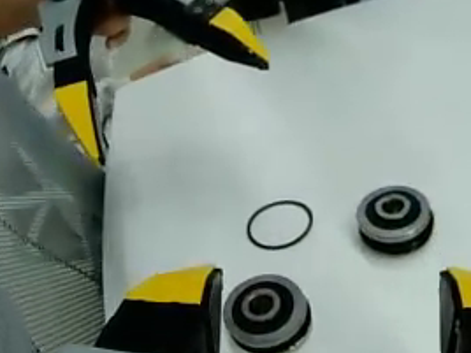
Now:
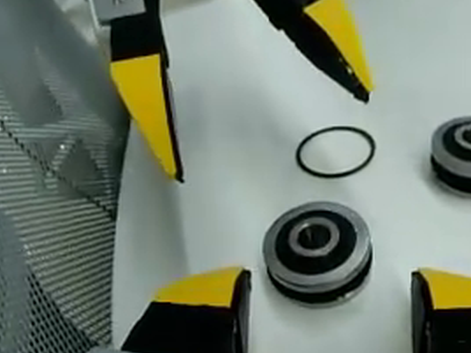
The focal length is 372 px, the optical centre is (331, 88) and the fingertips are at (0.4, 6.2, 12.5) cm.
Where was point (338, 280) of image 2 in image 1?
[282, 337]
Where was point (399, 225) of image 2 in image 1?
[335, 286]
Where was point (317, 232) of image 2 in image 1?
[262, 301]
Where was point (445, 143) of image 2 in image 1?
[367, 215]
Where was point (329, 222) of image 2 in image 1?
[272, 292]
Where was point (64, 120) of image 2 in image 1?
[38, 191]
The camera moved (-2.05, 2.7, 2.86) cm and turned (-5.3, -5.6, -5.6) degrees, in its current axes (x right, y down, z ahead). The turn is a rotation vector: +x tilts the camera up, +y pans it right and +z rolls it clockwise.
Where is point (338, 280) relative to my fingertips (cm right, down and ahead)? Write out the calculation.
Match in image 1: (282, 337)
Lens distortion: too large to triangulate
Depth: about 11.8 cm
Right of the camera: about 0.3 cm
Down from the camera: about 6.7 cm
Offset = (right, down, depth) - fingertips = (0.3, 6.7, 11.8) - (0.4, 6.2, 12.5) = (-0.1, 0.5, -0.7) cm
Between the fingers? yes
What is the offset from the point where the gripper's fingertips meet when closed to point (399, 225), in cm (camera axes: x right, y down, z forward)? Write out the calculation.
Match in image 1: (335, 286)
Lens distortion: too large to triangulate
Depth: about 15.5 cm
Right of the camera: about 3.0 cm
Down from the camera: about 6.1 cm
Offset = (right, down, depth) - fingertips = (3.0, 6.1, 15.5) - (0.4, 6.2, 12.5) = (2.6, -0.1, 3.0) cm
Between the fingers? no
